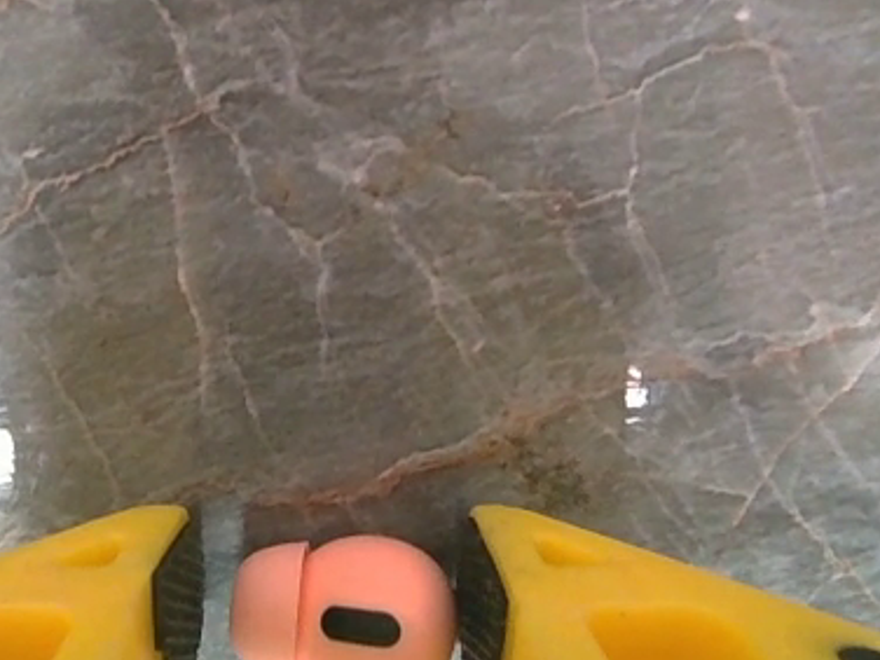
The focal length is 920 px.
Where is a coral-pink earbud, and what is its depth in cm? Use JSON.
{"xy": [352, 614], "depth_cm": 8.4}
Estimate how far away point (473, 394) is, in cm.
8.8
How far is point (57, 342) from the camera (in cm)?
8.5
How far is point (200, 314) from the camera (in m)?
0.084
